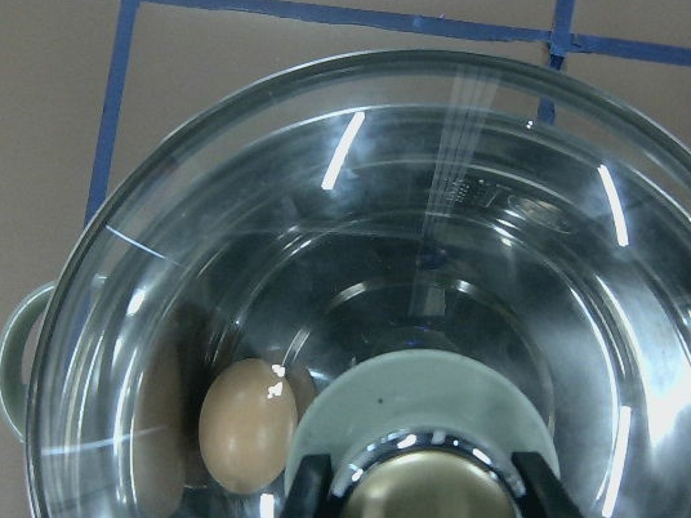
<question>is the camera less than 7 cm away from the spot at (366, 485)</question>
<answer>nope</answer>
<question>is the camera less than 63 cm away from the spot at (302, 260)</question>
<answer>yep</answer>
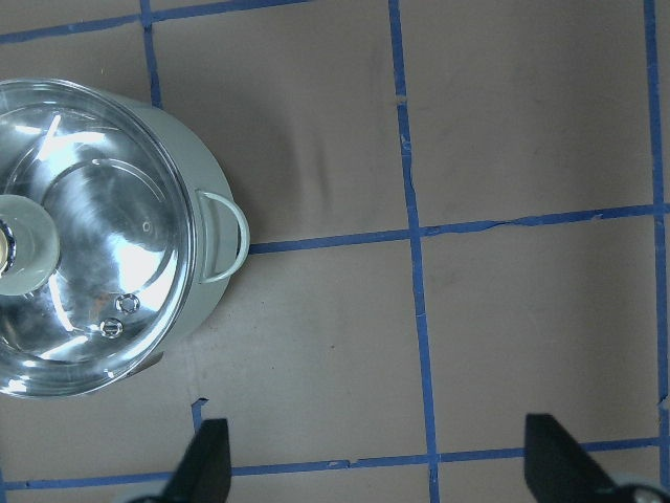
<question>is the camera less than 24 cm away from the spot at (295, 316)</question>
<answer>nope</answer>
<question>is the camera less than 20 cm away from the spot at (24, 456)</question>
<answer>nope</answer>
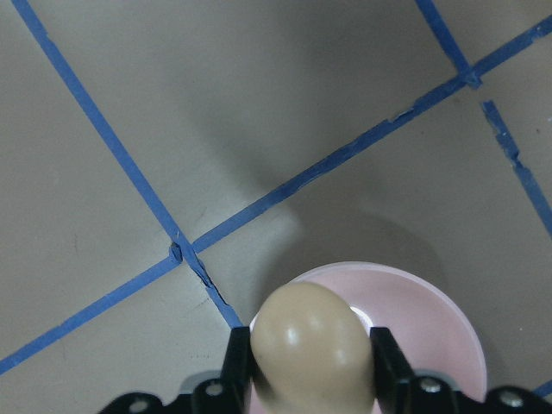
<question>is the camera less than 10 cm away from the spot at (287, 210)</question>
<answer>nope</answer>
<question>is the camera less than 10 cm away from the spot at (11, 353)</question>
<answer>nope</answer>
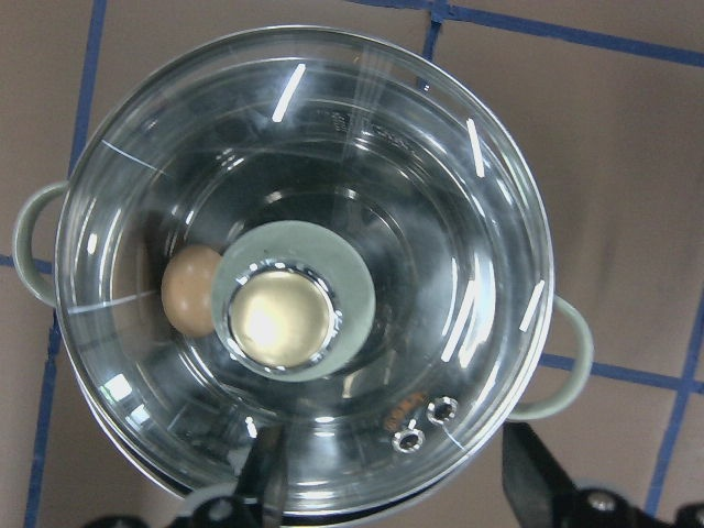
<question>is the camera less than 80 cm away from the spot at (47, 321)</question>
<answer>yep</answer>
<question>is the camera less than 16 cm away from the spot at (552, 443)</question>
<answer>nope</answer>
